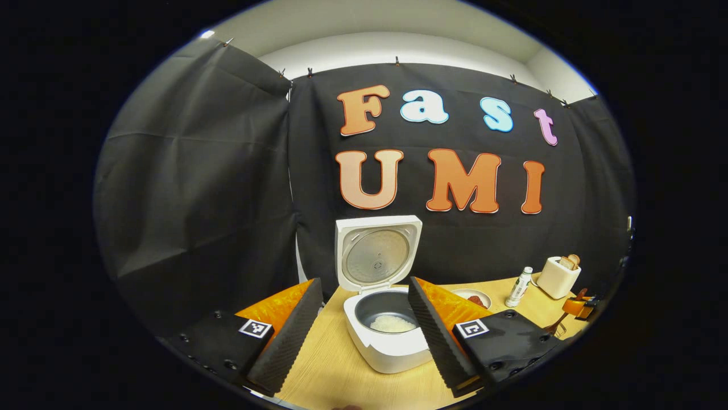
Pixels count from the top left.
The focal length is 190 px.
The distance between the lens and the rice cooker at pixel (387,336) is 30.2cm.
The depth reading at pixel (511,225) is 70.5cm.
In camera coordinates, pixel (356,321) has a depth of 36.6cm.
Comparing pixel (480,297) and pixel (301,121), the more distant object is pixel (301,121).
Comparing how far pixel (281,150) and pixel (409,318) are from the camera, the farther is pixel (281,150).
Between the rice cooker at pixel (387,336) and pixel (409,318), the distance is 19.8cm.
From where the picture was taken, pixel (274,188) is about 85.2cm away.
